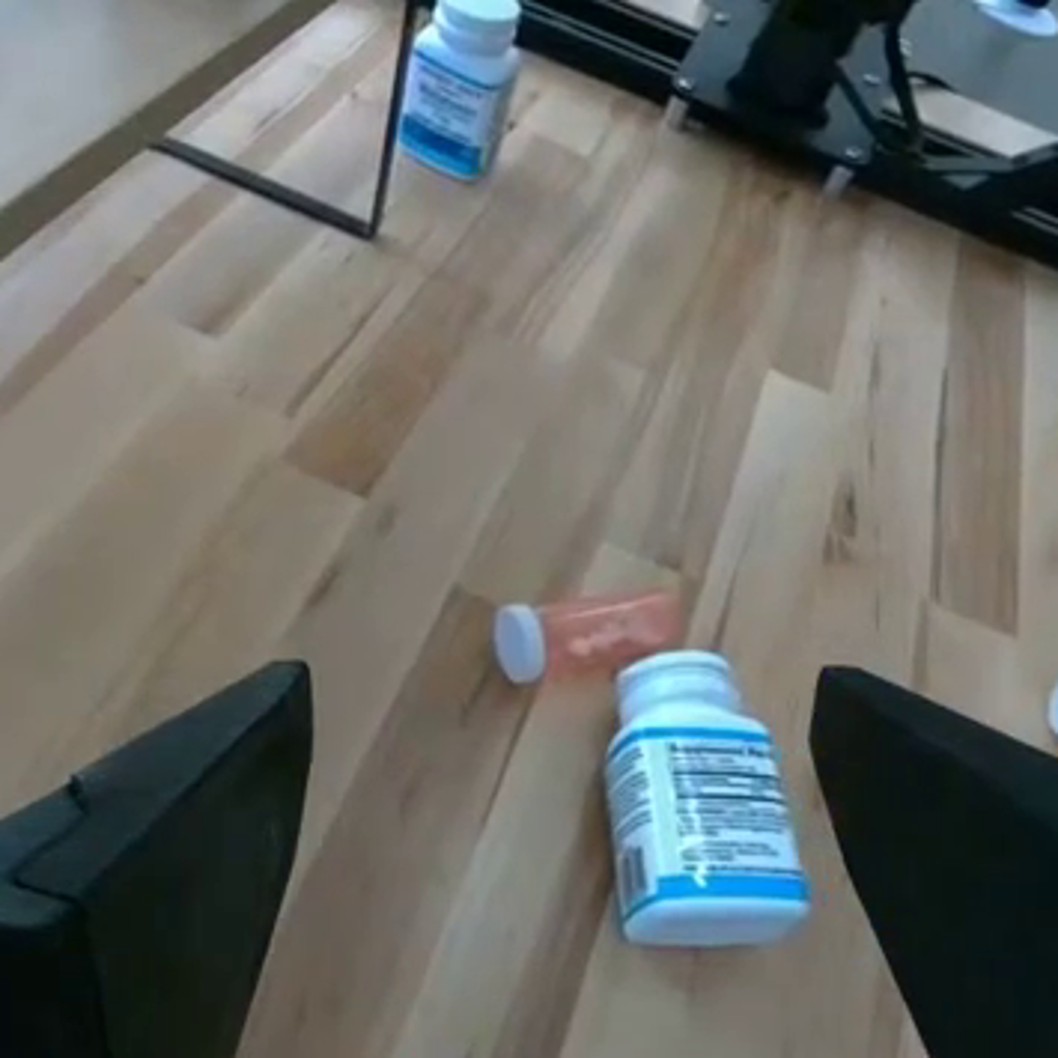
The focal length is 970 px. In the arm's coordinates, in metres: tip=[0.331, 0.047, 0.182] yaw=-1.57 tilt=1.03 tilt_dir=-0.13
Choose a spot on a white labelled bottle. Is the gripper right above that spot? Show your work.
White labelled bottle: pixel (707, 806)
Spot straight below the gripper: (384, 1052)
Error right in the image: about 0.085 m
Error up in the image: about 0.062 m
Image right, in the arm's axes = (cos(yaw), sin(yaw)) = (cos(-1.57), sin(-1.57)) = (0.001, -1.000)
Image up, in the arm's axes = (-sin(yaw), cos(yaw)) = (1.000, 0.001)
Move = error right * image right + error up * image up = 0.085 * (0.001, -1.000) + 0.062 * (1.000, 0.001) = (0.062, -0.085) m
Goal = tip + move = (0.331, 0.047) + (0.062, -0.085) = (0.393, -0.038) m
Distance to move = sqrt(0.062^2 + (-0.085)^2) = 0.105 m
Lined up (within 0.02 m)? 0.105 >= 0.02, so no
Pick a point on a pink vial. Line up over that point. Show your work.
Pink vial: pixel (576, 633)
Spot straight below the gripper: (384, 1052)
Error right in the image: about 0.056 m
Error up in the image: about 0.133 m
Image right, in the arm's axes = (cos(yaw), sin(yaw)) = (cos(-1.57), sin(-1.57)) = (0.001, -1.000)
Image up, in the arm's axes = (-sin(yaw), cos(yaw)) = (1.000, 0.001)
Move = error right * image right + error up * image up = 0.056 * (0.001, -1.000) + 0.133 * (1.000, 0.001) = (0.133, -0.056) m
Goal = tip + move = (0.331, 0.047) + (0.133, -0.056) = (0.464, -0.009) m
Distance to move = sqrt(0.133^2 + (-0.056)^2) = 0.144 m
Lined up before the move (within 0.02 m)? 0.144 >= 0.02, so no
